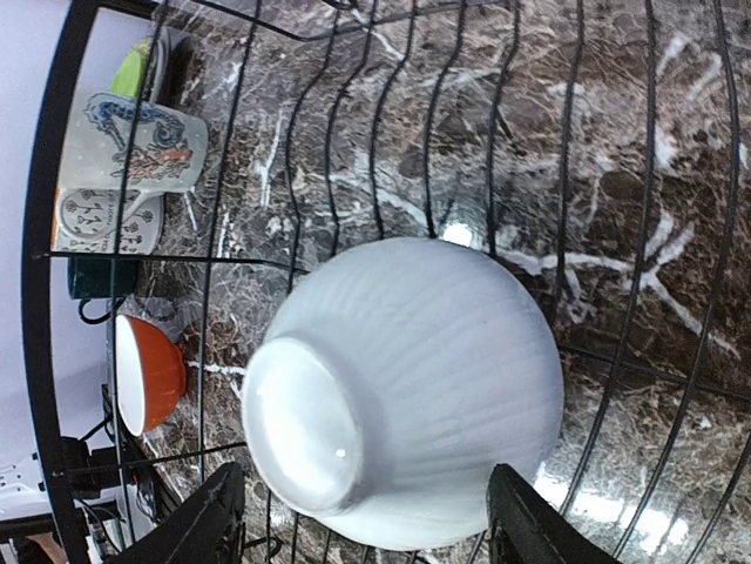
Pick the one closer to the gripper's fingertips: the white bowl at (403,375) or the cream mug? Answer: white bowl
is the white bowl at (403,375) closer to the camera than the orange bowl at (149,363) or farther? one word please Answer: closer
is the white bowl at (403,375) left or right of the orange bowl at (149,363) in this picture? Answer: right
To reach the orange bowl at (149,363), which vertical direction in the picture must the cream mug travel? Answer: down
